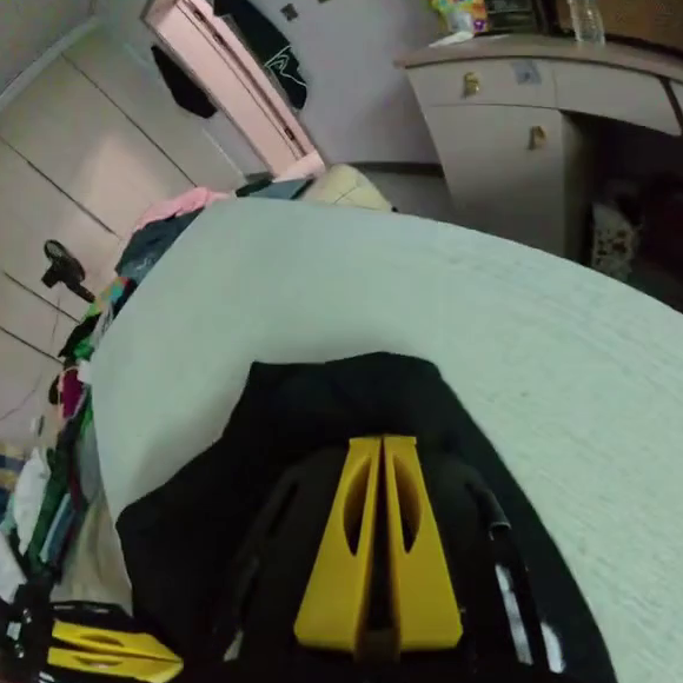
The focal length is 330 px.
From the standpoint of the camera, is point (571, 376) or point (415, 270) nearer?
point (571, 376)

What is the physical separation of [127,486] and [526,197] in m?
1.18

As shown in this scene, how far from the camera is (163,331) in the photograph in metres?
0.45

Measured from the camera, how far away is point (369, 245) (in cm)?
30.1

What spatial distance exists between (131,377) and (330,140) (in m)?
2.23

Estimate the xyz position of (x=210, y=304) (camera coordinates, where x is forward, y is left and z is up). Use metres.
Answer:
(0.402, 0.161, 0.051)

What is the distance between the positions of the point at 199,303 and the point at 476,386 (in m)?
0.37

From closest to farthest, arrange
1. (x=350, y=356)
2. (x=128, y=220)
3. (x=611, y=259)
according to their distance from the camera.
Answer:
(x=350, y=356), (x=611, y=259), (x=128, y=220)

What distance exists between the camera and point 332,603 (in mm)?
53

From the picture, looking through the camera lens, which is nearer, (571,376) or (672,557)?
(672,557)

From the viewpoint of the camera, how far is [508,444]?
0.489 feet

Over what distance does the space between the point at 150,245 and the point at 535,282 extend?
3.555 feet

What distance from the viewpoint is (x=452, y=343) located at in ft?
0.66

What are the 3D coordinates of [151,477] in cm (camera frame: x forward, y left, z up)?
(28.9, 19.8, -12.3)

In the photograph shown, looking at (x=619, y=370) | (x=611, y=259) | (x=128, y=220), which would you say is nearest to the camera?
(x=619, y=370)

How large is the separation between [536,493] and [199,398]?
11.56 inches

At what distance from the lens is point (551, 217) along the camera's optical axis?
35.35 inches

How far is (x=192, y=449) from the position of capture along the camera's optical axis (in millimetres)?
273

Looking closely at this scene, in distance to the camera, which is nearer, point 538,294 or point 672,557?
point 672,557

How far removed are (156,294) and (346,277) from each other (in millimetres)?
435

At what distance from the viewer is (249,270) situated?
0.39m

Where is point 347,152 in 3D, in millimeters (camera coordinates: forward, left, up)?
(2155, -10, 1303)

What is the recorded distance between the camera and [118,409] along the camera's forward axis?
1.363ft
